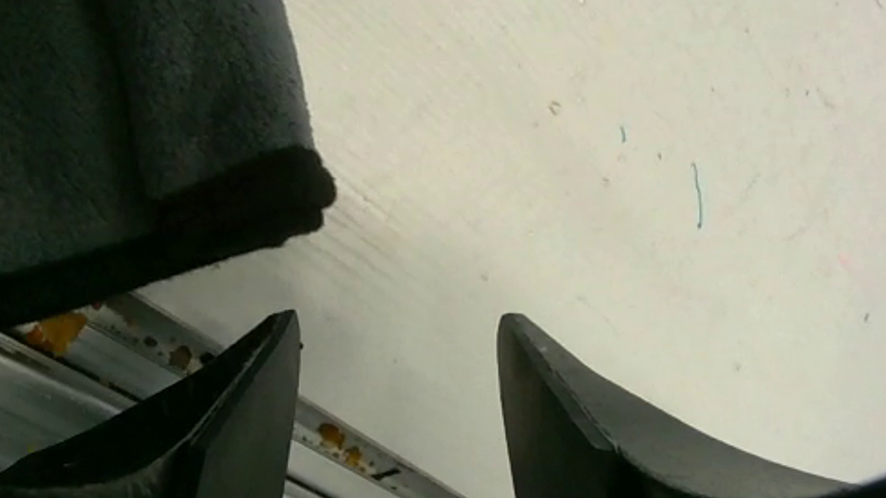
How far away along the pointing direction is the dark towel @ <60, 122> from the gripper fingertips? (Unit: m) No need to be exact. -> 0.02
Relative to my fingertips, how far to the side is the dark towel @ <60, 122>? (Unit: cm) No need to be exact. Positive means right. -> -6
